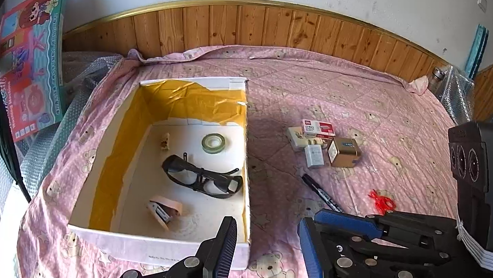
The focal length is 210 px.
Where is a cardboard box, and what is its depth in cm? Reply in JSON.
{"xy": [344, 151], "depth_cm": 39.4}
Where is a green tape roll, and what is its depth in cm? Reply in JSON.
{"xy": [213, 144], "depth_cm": 41.3}
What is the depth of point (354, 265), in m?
0.074
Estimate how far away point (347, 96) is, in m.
0.620
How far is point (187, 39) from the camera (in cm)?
59.5
